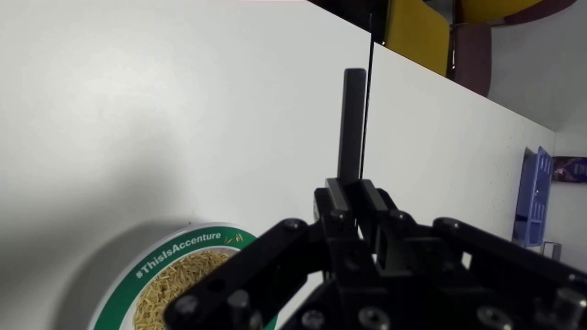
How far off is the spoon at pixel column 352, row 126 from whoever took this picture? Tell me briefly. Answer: 0.16 meters.
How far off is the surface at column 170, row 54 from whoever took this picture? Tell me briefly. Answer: 0.28 meters.
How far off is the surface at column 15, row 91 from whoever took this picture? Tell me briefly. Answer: 0.22 meters.
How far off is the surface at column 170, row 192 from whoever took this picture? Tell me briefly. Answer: 0.29 meters.
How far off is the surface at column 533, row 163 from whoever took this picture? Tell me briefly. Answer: 1.07 meters.
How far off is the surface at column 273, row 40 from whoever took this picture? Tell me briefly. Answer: 0.35 meters.
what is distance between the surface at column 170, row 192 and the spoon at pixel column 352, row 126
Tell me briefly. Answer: Straight line: 0.19 meters.
